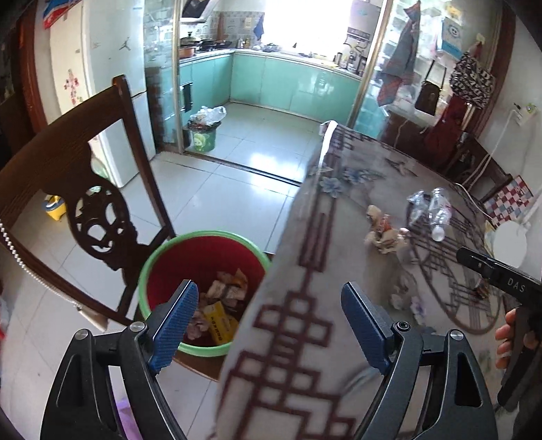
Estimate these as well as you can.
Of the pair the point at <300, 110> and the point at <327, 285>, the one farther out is the point at <300, 110>.
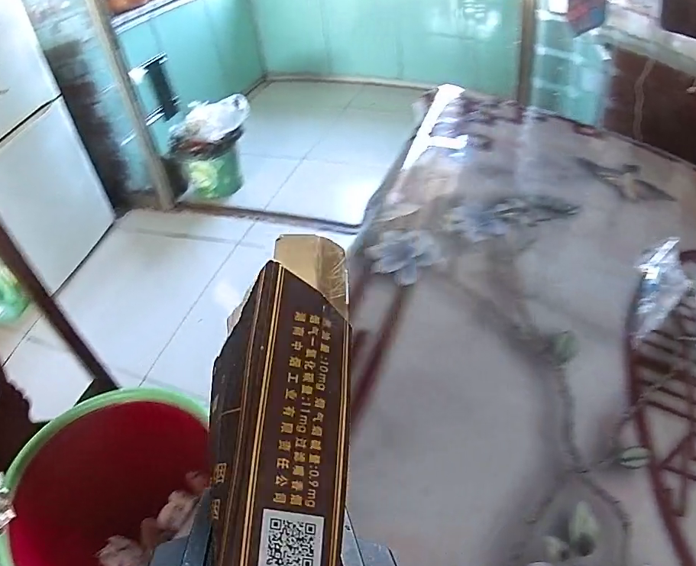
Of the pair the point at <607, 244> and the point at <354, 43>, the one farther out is the point at <354, 43>.
